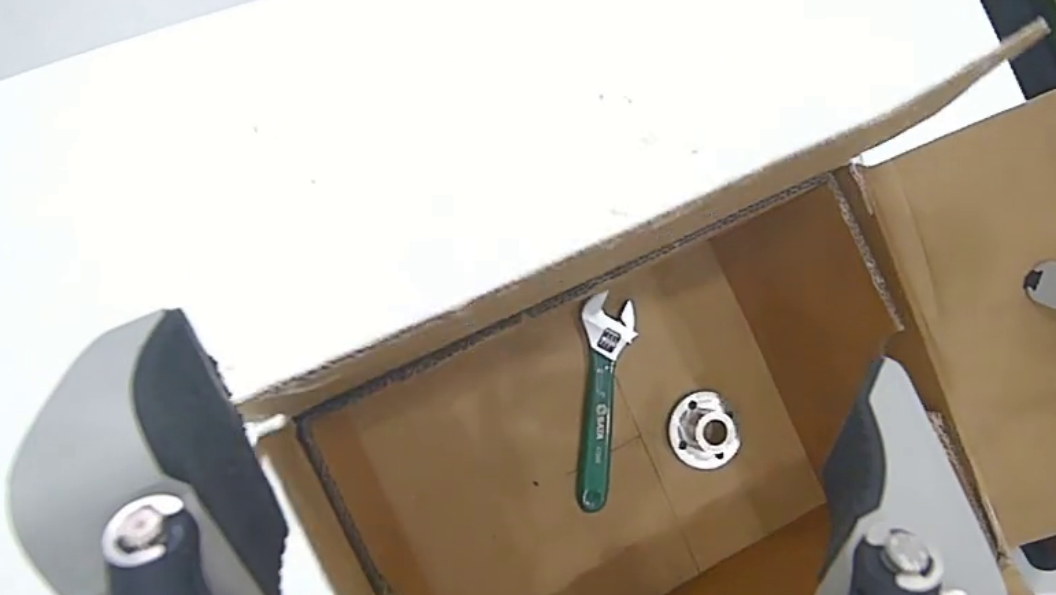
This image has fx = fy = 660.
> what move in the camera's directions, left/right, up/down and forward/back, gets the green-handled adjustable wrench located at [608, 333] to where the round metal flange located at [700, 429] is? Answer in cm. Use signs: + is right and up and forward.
(+7, -7, +0)
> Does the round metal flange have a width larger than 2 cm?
Yes
